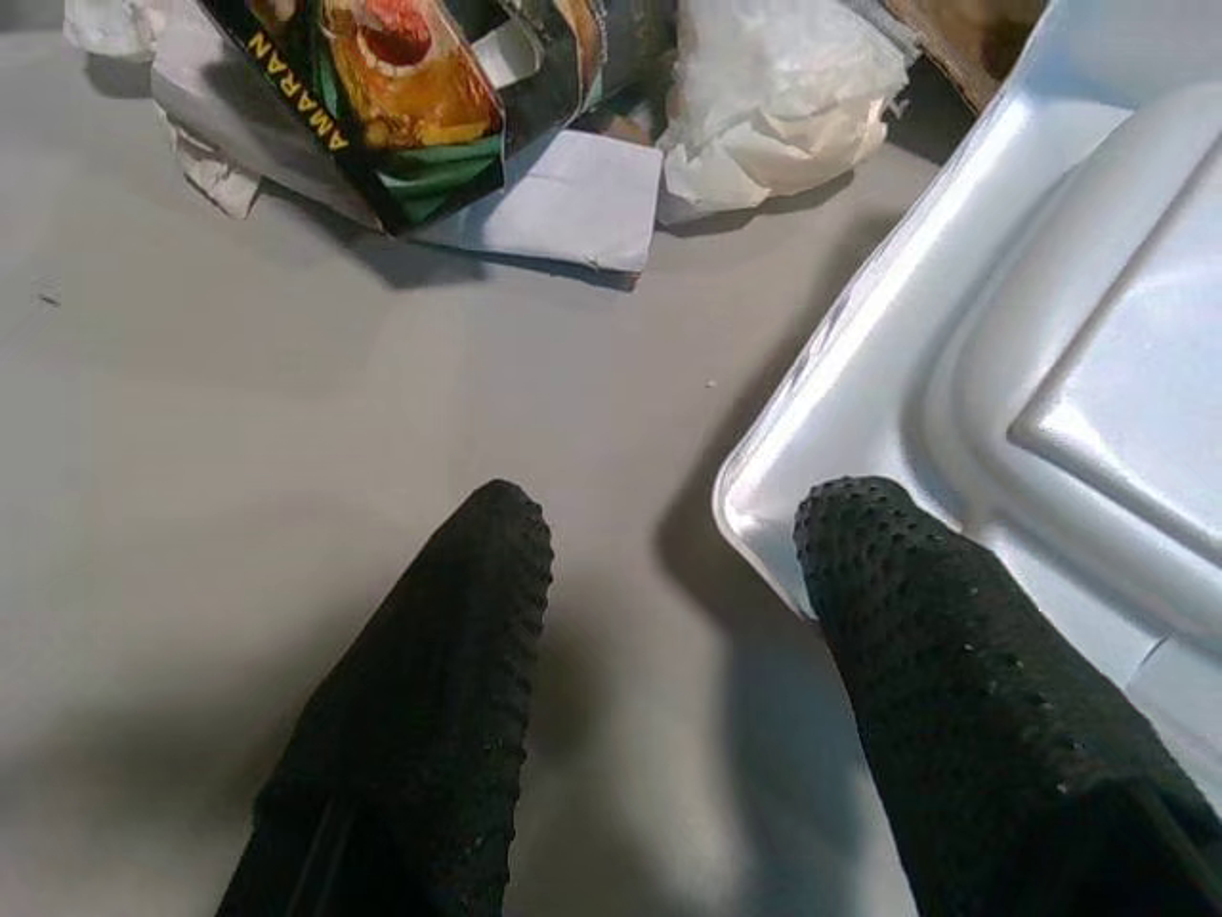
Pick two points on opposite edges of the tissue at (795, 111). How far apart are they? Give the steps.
Actual size ~ 4.7 cm
Edges: (669, 111), (883, 111)
Size in the image = 883 - 669 = 214 px
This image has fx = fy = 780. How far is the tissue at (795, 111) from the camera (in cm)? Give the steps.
Depth = focal length * actual size / size in the image = 780 * 4.7 / 214 = 17.1 cm
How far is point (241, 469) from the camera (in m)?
0.137
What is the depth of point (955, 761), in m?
0.066
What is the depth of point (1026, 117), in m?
0.145
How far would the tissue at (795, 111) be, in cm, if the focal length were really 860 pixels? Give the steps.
Depth = focal length * actual size / size in the image = 860 * 4.7 / 214 = 18.9 cm
